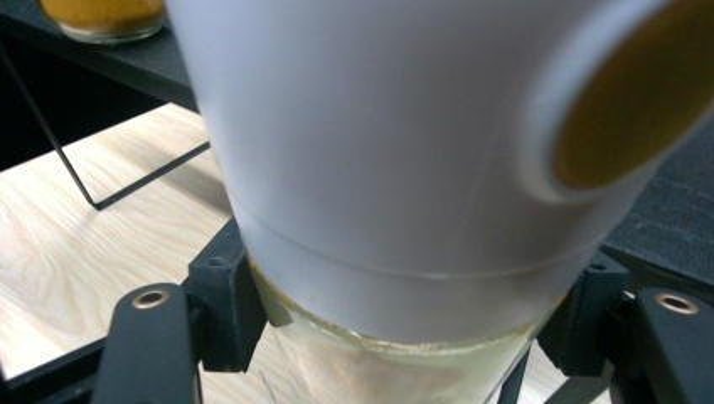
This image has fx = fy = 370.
Measure how far pixel (49, 288) and the spot at (379, 127) are from each other. Report lengths in millimeters.
Answer: 425 mm
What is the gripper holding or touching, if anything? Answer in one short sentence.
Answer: The gripper is holding a container with a white upper part and a clear lower part.
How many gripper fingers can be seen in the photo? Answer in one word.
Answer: Two
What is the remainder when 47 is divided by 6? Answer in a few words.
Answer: The remainder is 5.
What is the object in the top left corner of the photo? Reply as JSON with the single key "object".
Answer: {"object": "glass jar with orange-brown contents"}
